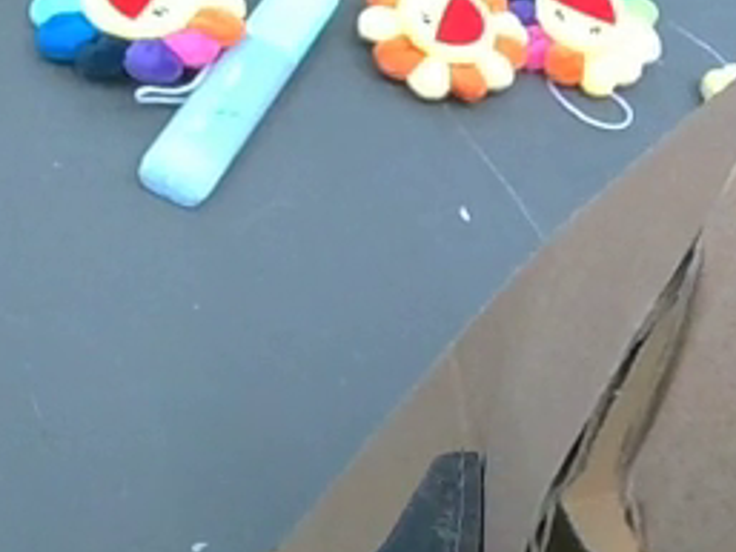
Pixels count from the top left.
**Question:** Which one is farther, camera-wise: point (x=67, y=72) or point (x=708, y=361)?
**Answer:** point (x=67, y=72)

**Question:** Please give distance of point (x=95, y=50) from point (x=496, y=110). Measure in millimetres.
**Answer:** 152

**Question:** how much further back is point (x=496, y=110) compared to point (x=691, y=541)
Measure in millimetres.
**Answer:** 356

**Question:** Is point (x=95, y=50) nearer than 600mm to the camera or not?
**Answer:** yes

